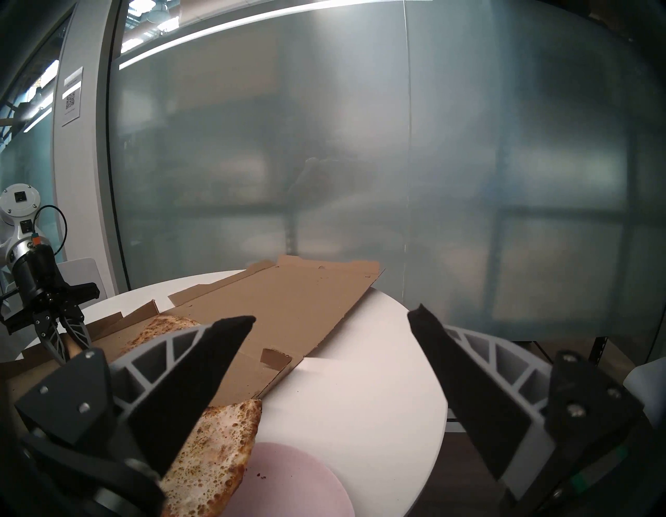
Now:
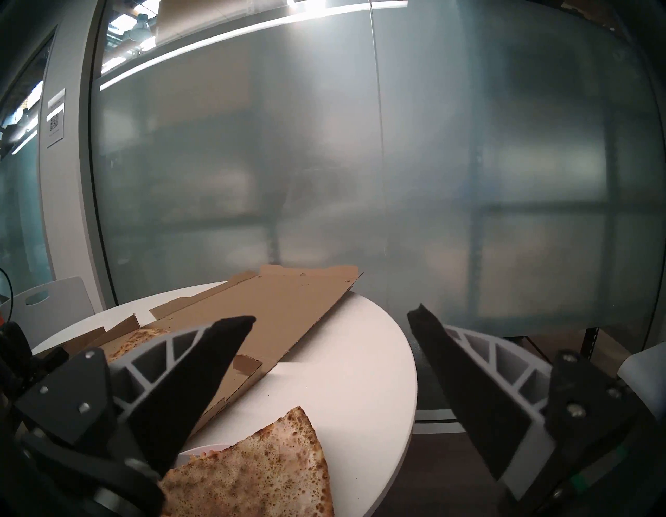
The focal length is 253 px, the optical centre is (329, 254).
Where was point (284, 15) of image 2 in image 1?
[310, 2]
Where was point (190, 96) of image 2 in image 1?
[211, 79]
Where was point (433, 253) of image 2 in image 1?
[452, 253]
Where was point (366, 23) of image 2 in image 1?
[399, 14]
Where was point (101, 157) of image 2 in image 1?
[117, 138]
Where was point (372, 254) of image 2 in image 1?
[390, 250]
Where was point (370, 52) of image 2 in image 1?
[401, 44]
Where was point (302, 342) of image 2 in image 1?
[326, 337]
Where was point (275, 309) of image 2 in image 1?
[296, 301]
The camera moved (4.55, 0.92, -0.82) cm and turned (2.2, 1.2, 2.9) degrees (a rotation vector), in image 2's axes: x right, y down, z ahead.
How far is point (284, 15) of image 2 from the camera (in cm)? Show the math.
Same point in image 1: (310, 2)
Lens distortion: too large to triangulate
Depth by eye ≈ 76.3 cm
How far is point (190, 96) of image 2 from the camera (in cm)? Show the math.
Same point in image 1: (211, 79)
Lens distortion: too large to triangulate
Depth by eye ≈ 88.4 cm
